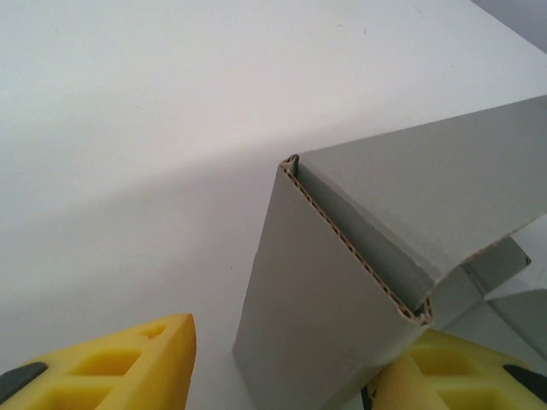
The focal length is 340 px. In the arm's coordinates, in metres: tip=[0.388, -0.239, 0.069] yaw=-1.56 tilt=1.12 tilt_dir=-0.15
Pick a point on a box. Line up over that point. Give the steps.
Box: at (390, 225)
Going straight down, the gripper lands at: (277, 329)
Offset right in the image ~ 0.005 m
Offset up in the image ~ 0.004 m
Image right, in the arm's axes = (cos(yaw), sin(yaw)) = (cos(-1.56), sin(-1.56)) = (0.011, -1.000)
Image up, in the arm's axes = (-sin(yaw), cos(yaw)) = (1.000, 0.011)
Move = offset right * image right + offset up * image up = 0.005 * (0.011, -1.000) + 0.004 * (1.000, 0.011) = (0.004, -0.005) m
New position = tip + move = (0.388, -0.239) + (0.004, -0.005) = (0.392, -0.244) m
Length of the move = sqrt(0.004**2 + (-0.005)**2) = 0.006 m
Lined up before moving (within 0.02 m)? 0.006 < 0.02, so yes
